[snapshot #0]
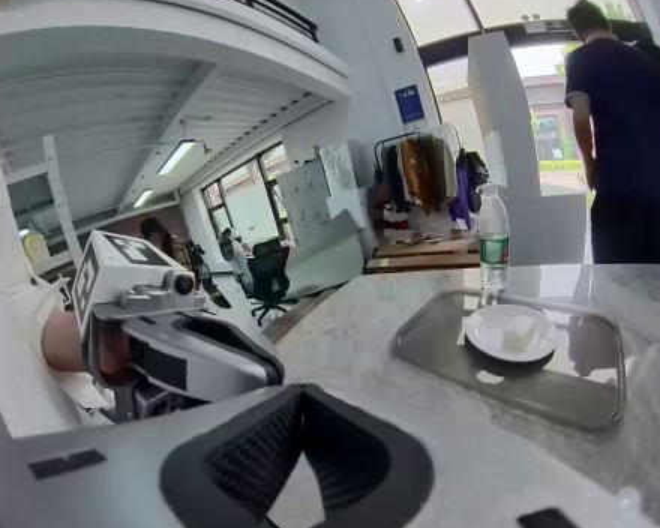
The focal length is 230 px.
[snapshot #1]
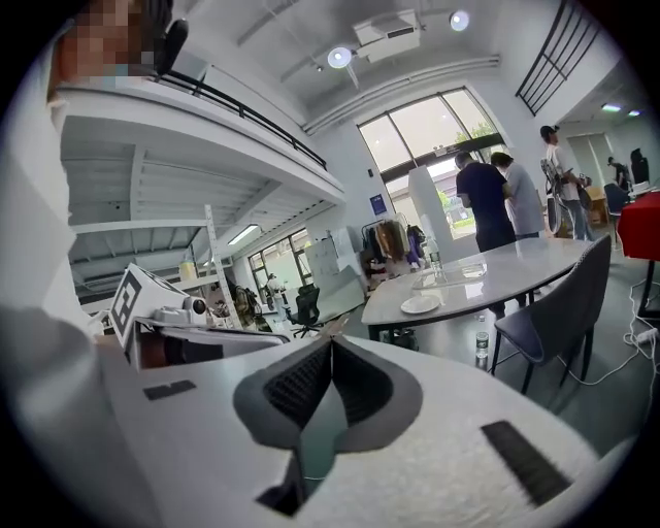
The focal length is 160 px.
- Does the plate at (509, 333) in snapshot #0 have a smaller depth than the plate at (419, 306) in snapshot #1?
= yes
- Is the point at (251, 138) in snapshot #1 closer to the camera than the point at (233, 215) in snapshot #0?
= yes
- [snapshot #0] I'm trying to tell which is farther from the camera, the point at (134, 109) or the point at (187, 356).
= point at (134, 109)
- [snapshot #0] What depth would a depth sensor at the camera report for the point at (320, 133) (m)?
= 3.27
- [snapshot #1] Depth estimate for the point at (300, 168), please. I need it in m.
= 2.37
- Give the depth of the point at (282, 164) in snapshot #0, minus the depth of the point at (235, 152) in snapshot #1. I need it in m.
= 2.69
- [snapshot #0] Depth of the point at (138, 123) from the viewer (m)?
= 1.91
